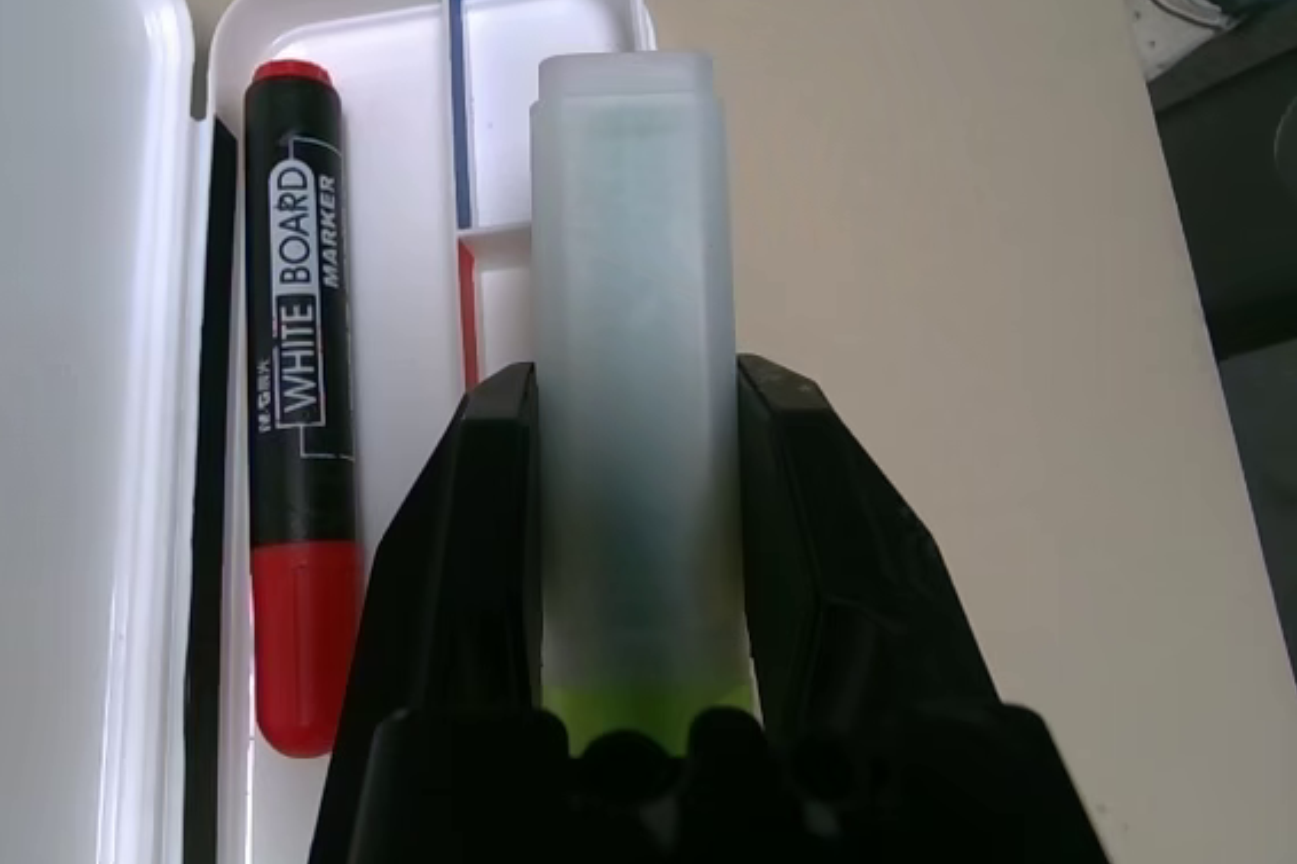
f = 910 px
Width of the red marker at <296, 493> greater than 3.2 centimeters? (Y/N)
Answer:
N
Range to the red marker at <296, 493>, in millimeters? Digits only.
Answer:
147
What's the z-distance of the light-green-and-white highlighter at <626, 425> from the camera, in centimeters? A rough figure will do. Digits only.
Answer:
10
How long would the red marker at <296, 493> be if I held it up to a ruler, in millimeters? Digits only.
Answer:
123
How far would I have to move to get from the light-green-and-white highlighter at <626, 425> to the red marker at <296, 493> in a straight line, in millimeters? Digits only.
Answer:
68
